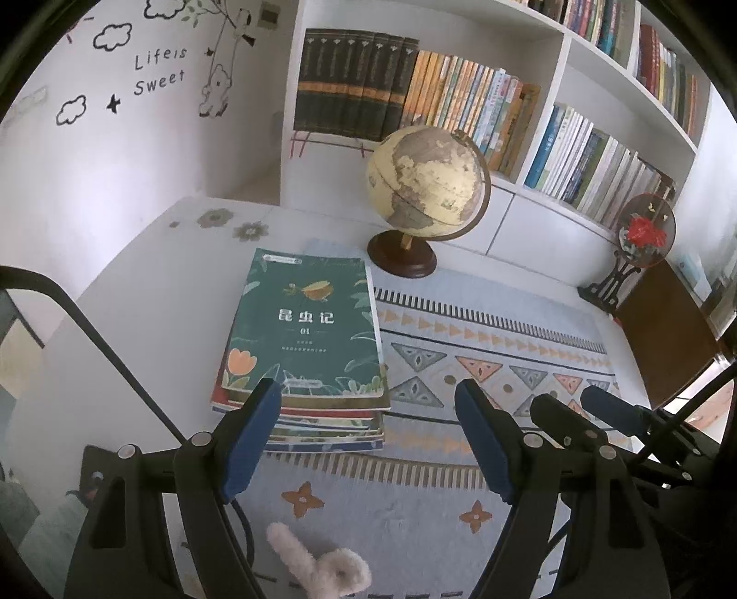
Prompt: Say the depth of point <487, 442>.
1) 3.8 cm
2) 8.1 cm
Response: 2)

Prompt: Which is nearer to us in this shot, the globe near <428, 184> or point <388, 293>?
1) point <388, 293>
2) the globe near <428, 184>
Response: 2)

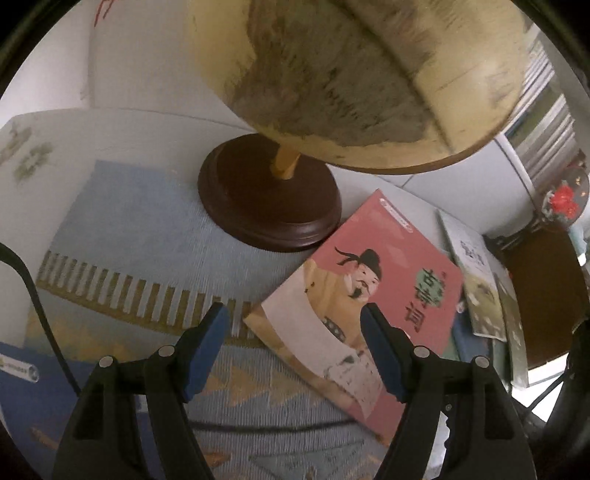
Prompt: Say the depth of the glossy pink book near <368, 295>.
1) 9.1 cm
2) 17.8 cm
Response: 2)

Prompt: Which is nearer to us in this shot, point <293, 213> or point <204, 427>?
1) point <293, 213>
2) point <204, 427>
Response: 2)

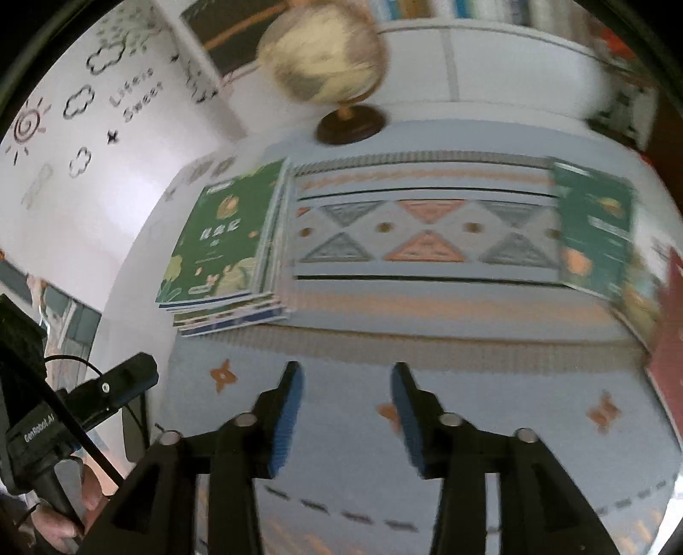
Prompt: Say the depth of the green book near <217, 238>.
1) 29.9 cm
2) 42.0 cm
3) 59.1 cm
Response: 1)

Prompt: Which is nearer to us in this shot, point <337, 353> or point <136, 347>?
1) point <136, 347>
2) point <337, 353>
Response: 2)

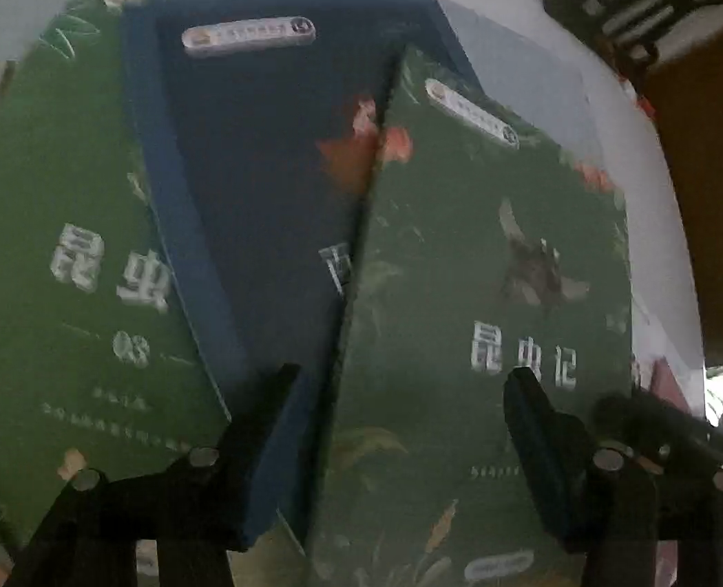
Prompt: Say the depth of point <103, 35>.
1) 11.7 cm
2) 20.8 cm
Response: 1)

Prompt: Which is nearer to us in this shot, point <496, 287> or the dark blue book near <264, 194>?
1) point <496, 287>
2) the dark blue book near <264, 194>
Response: 2)

